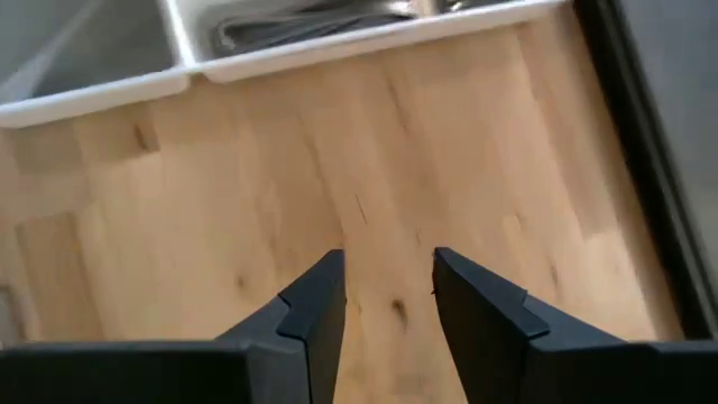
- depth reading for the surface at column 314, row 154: 23.6 cm
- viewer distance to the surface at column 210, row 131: 22.6 cm
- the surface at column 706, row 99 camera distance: 28.0 cm
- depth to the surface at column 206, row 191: 22.3 cm
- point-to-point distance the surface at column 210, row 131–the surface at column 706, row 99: 36.9 cm
